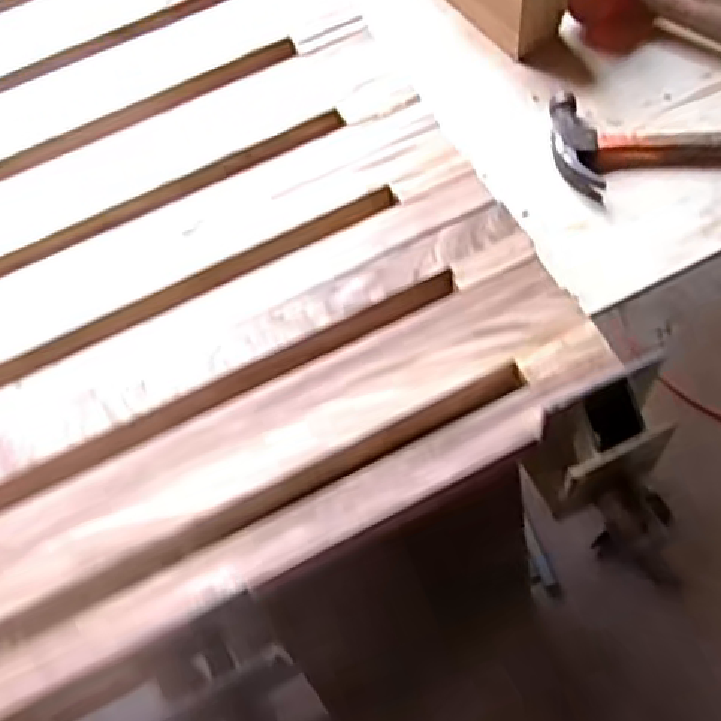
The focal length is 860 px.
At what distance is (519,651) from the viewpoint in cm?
138.8

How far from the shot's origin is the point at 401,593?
4.725 feet

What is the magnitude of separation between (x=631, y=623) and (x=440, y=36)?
98.9 cm

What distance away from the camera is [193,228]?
0.851 metres

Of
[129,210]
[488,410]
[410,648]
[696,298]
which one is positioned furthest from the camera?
[696,298]

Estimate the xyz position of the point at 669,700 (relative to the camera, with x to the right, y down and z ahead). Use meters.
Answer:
(0.522, 0.573, 1.362)

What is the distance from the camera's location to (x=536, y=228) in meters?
0.906

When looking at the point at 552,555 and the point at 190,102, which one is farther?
the point at 552,555

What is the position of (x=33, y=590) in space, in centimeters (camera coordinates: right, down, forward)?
(-26.6, 18.8, 69.6)

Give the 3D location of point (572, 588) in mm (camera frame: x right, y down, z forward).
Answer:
(374, 402, 1459)

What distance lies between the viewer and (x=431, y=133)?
866 mm

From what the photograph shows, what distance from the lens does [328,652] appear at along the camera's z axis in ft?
4.857

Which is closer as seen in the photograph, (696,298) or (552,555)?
(552,555)

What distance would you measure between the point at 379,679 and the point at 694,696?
54.2 cm

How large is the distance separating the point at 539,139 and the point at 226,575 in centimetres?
56.1

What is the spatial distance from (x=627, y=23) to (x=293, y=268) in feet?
1.608

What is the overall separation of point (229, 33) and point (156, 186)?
0.194 meters

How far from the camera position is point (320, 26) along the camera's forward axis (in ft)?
3.124

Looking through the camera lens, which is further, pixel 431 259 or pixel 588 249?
pixel 588 249

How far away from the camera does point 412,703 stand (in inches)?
56.87

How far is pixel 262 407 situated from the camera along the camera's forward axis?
74.6 centimetres

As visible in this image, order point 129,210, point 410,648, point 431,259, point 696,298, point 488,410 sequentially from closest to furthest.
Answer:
point 488,410
point 431,259
point 129,210
point 410,648
point 696,298

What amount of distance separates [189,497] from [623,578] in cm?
99.0
